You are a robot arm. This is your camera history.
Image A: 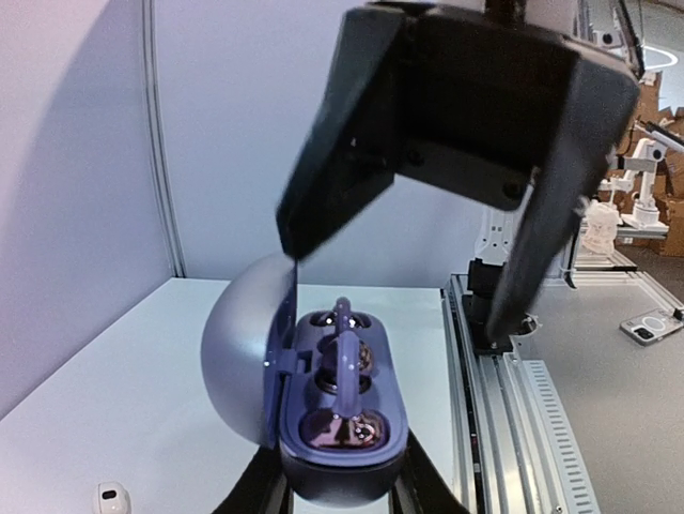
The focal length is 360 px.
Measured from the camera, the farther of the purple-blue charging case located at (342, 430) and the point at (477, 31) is the point at (477, 31).
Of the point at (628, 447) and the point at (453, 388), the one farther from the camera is the point at (453, 388).
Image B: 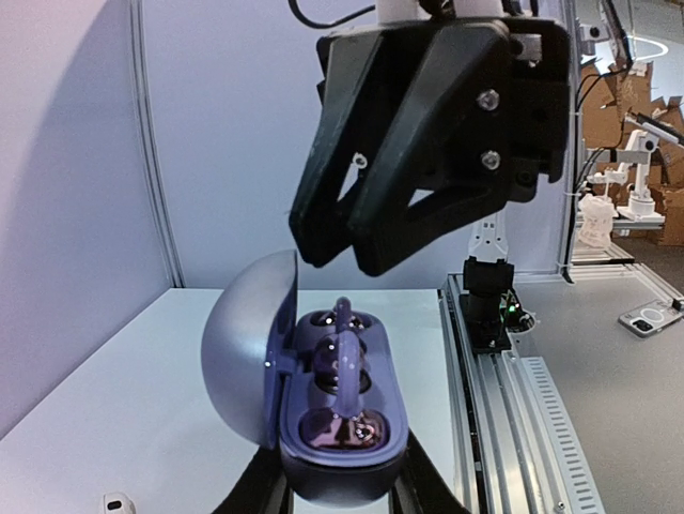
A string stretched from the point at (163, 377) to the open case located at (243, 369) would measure 604 millimeters.
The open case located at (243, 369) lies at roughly 72 millimeters from the camera.
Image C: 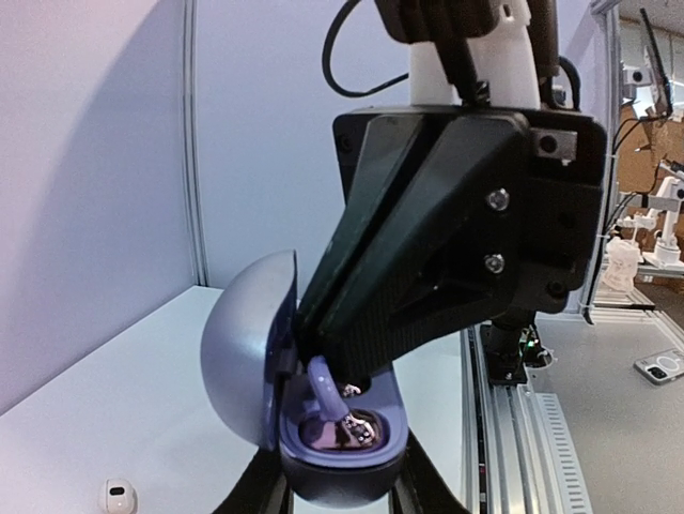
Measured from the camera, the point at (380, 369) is 86 millimeters away.
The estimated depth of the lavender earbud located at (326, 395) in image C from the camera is 67 millimeters.
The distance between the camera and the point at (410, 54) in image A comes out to 108 millimeters.
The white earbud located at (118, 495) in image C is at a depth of 297 millimeters.
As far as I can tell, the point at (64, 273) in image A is 579 millimeters from the camera.
